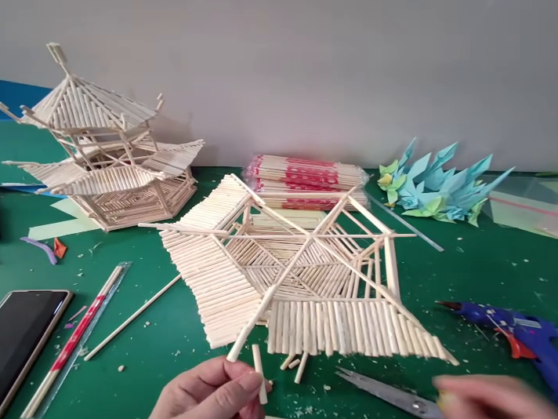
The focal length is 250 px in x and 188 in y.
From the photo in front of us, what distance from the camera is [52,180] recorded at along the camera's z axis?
0.31 metres

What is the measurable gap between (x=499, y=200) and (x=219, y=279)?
0.63m

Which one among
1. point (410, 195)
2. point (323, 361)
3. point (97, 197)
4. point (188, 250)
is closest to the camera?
point (188, 250)

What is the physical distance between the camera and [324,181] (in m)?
0.47

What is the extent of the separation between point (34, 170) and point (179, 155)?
20.3 centimetres

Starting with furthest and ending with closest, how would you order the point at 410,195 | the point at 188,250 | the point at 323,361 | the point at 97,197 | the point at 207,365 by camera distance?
the point at 410,195
the point at 97,197
the point at 323,361
the point at 188,250
the point at 207,365

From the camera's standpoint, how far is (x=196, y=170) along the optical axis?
559mm

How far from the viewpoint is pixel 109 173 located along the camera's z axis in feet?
1.06

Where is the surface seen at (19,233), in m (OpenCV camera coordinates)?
(-0.418, 0.050, 0.351)

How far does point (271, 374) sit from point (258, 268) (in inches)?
6.03

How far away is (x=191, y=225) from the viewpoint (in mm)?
265

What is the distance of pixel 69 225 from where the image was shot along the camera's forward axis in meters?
0.38

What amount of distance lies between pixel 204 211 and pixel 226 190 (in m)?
0.06

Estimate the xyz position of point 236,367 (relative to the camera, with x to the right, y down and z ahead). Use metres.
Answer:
(-0.031, 0.150, 0.171)

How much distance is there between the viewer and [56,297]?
0.27 metres

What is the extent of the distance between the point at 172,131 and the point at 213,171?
14.5 centimetres

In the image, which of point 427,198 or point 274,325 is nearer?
point 274,325

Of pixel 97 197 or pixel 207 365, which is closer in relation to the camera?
pixel 207 365

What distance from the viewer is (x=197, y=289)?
0.665 feet

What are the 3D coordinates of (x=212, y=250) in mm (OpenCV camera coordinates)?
(-65, 53, 233)

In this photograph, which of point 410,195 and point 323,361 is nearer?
point 323,361

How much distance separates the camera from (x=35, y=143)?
45.6 cm

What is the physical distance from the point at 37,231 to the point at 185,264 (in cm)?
33.6
